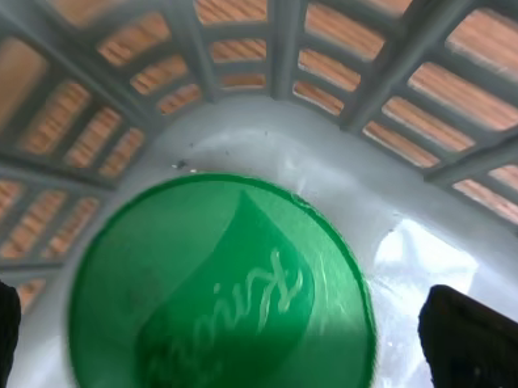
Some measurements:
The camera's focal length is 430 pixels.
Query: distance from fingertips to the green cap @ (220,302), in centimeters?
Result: The fingertips are 0.6 centimeters from the green cap @ (220,302).
